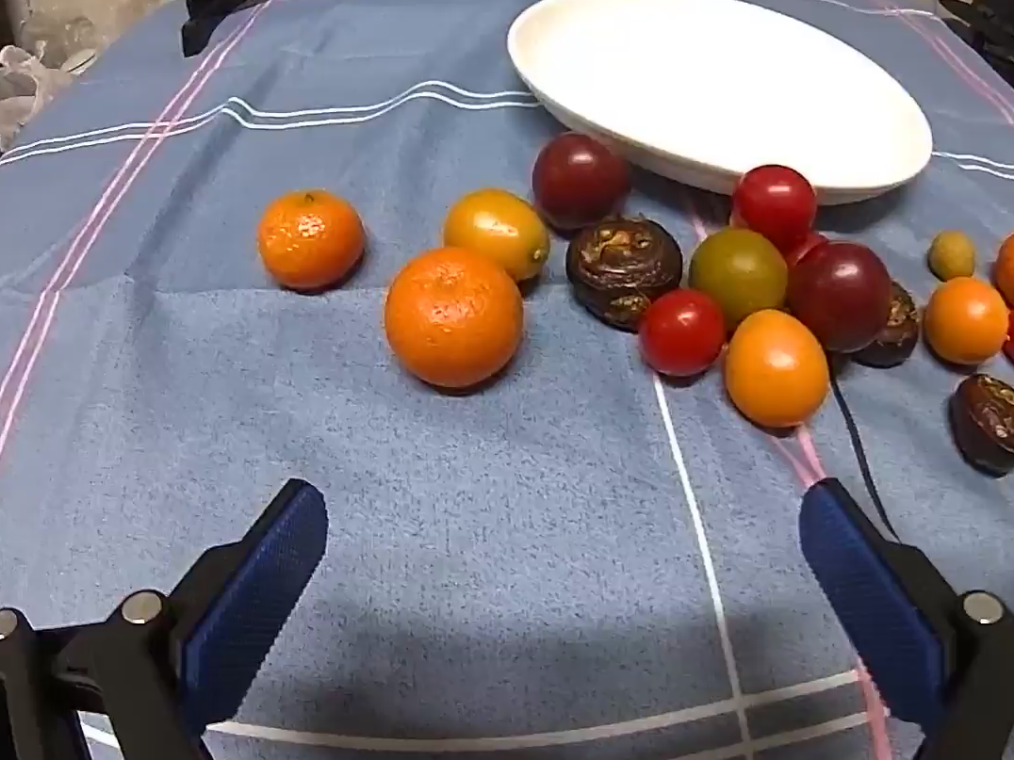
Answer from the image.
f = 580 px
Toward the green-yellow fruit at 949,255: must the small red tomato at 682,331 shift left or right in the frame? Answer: right
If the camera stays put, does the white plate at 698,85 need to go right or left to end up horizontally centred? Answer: left
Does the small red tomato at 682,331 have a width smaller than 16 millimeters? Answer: no
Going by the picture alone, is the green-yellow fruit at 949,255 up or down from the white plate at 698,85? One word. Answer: down
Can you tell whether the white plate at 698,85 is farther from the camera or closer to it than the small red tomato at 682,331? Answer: farther
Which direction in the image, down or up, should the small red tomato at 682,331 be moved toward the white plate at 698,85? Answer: up
